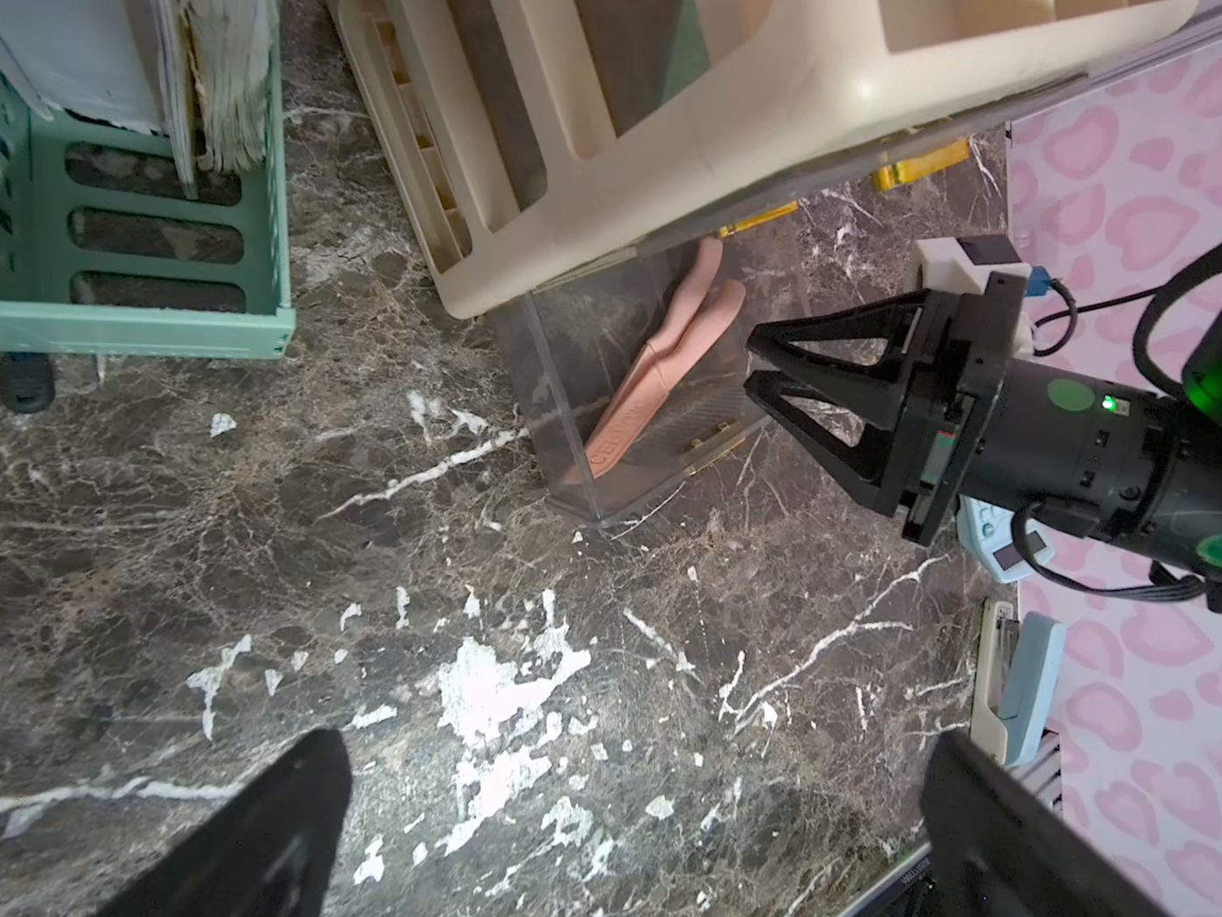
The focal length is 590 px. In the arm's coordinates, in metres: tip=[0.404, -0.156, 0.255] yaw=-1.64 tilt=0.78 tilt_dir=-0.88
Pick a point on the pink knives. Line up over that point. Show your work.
Pink knives: at (667, 360)
Where the gripper would land: (349, 554)
Offset right in the picture ≈ 0.175 m
Offset up in the picture ≈ 0.100 m
Picture right, in the arm's axes = (cos(yaw), sin(yaw)) = (cos(-1.64), sin(-1.64)) = (-0.069, -0.998)
Picture up, in the arm's axes = (-sin(yaw), cos(yaw)) = (0.998, -0.069)
Move = offset right × picture right + offset up × picture up = 0.175 × (-0.069, -0.998) + 0.100 × (0.998, -0.069) = (0.088, -0.182) m
New position = tip + move = (0.404, -0.156) + (0.088, -0.182) = (0.492, -0.338) m
Length of the move = √(0.088² + (-0.182)²) = 0.202 m
Lined up before moving (within 0.02 m)? 0.202 ≥ 0.02, so no
